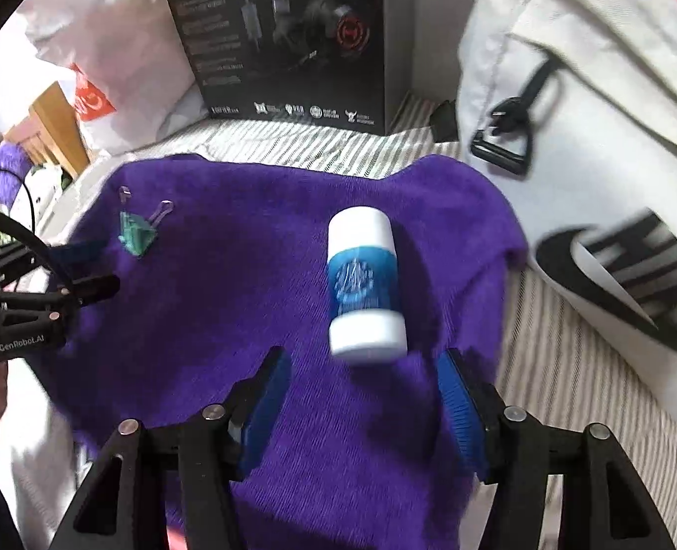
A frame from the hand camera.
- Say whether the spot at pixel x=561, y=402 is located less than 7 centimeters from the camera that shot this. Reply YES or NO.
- NO
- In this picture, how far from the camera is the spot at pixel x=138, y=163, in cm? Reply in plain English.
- The distance between the lens and the spot at pixel x=138, y=163 is 22.7 centimeters.
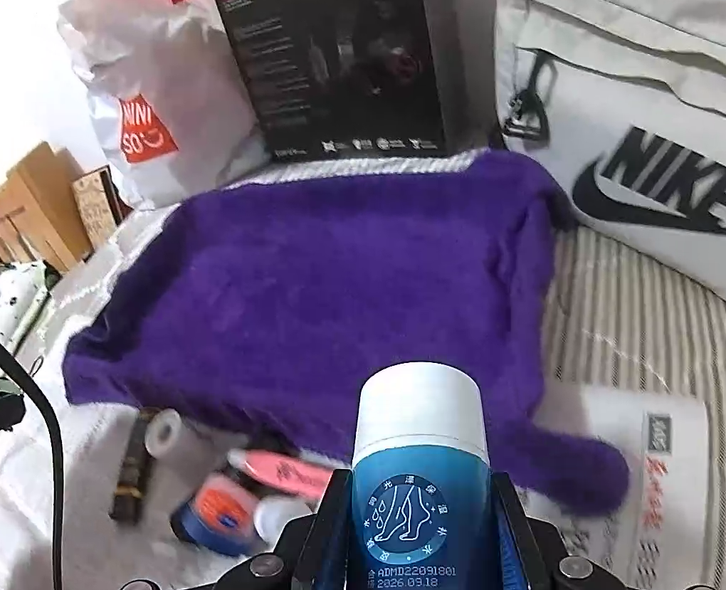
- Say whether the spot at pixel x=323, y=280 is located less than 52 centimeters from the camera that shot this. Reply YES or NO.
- YES
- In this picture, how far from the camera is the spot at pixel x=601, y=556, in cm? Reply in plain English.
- The distance between the lens and the spot at pixel x=601, y=556 is 14.1 centimeters.
